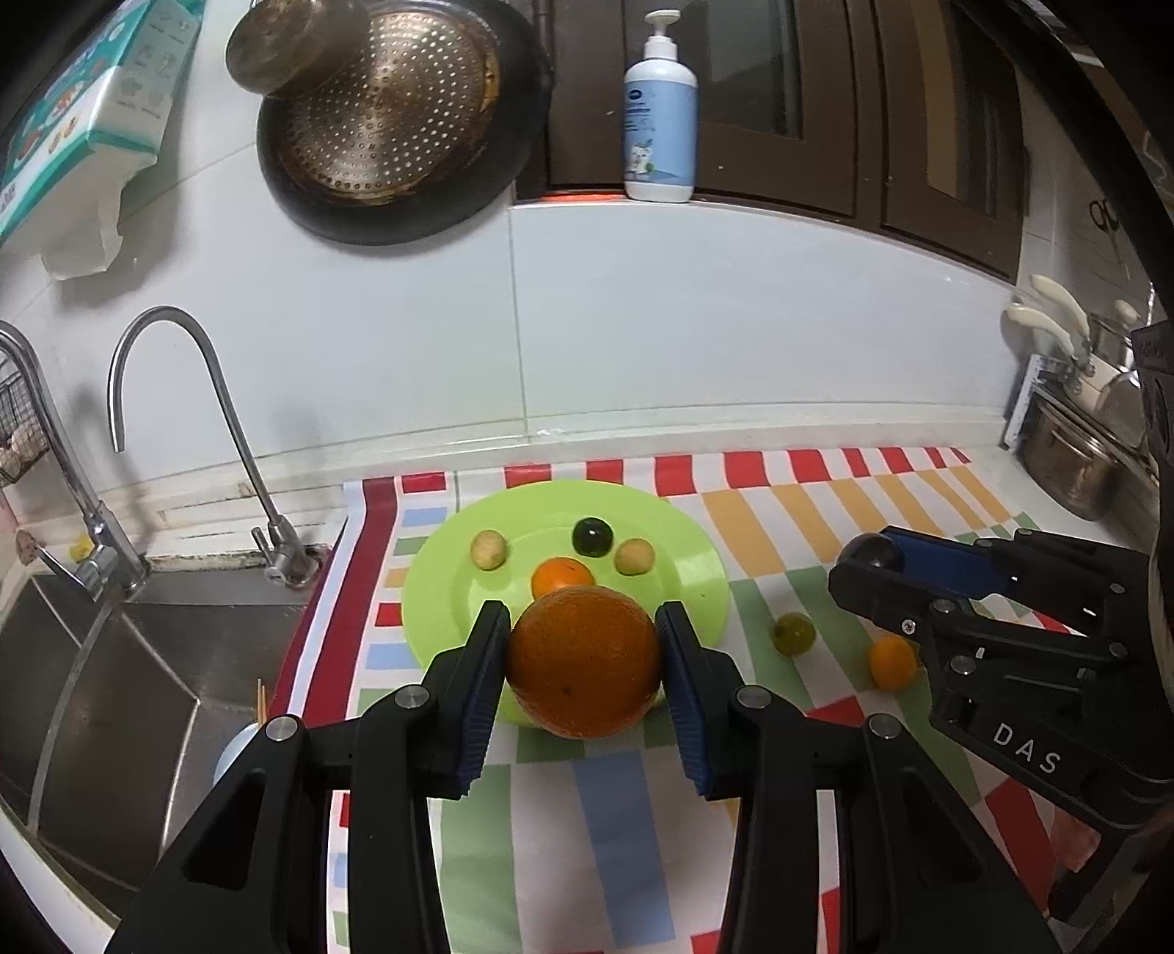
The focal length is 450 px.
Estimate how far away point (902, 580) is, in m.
0.114
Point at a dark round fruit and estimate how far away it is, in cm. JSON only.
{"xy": [593, 538], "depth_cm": 32.2}
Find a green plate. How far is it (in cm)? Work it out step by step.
Location: (446, 591)
Edge pixels: (405, 581), (718, 555)
Size in pixels = √((718 - 405)² + (581 - 555)²) = 314 px
True size ≈ 22.3 cm
Depth = focal length · true size / size in pixels = 450 · 22.3 / 314 = 32.0 cm
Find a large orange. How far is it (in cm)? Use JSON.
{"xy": [585, 650], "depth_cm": 9.5}
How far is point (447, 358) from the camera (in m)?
0.353
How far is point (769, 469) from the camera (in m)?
0.420
